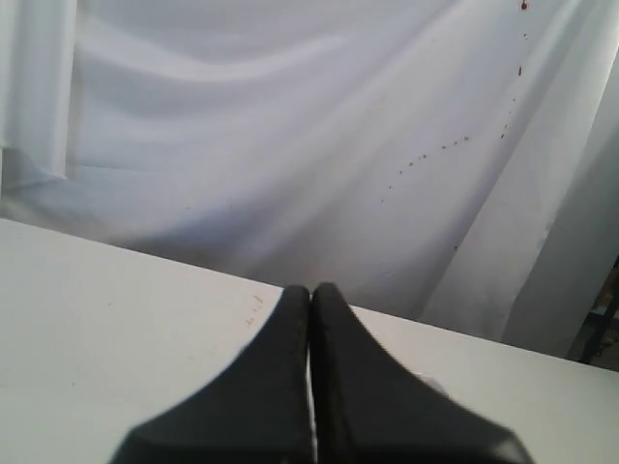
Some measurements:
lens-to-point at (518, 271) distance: 0.948m.
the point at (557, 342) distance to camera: 1.054m.
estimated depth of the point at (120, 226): 0.895m.
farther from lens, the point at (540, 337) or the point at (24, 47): The point at (540, 337).
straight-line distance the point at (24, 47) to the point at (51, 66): 0.046m.
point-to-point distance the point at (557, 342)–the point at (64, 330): 0.986m.
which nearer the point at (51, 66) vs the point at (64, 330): The point at (64, 330).
